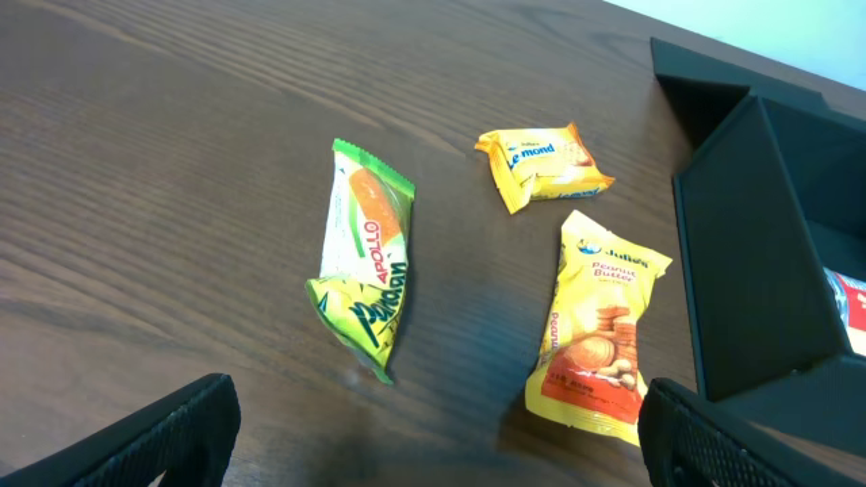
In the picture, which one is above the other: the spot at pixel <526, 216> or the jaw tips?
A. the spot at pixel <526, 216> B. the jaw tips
A. the spot at pixel <526, 216>
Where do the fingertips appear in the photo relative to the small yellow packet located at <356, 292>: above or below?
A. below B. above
A. below
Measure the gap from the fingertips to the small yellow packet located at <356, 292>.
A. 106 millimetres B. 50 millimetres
A. 106 millimetres
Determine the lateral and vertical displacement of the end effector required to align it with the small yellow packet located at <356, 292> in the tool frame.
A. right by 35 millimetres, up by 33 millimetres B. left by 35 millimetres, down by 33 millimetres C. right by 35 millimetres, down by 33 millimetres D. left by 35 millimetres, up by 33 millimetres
B. left by 35 millimetres, down by 33 millimetres
